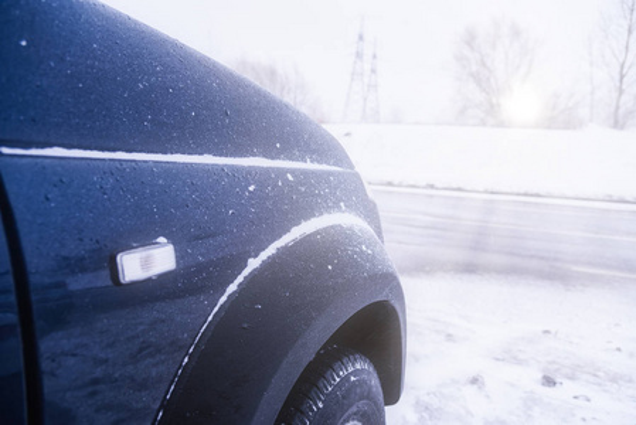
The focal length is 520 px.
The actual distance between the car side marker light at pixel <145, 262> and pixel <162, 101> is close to 21.7 cm.
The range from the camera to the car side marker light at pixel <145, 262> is 61.5 cm.
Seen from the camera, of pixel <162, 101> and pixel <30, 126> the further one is pixel <162, 101>.
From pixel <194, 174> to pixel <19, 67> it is 23.1 cm.
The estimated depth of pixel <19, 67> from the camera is 56.6 cm.
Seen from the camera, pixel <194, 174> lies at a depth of 68.6 cm.
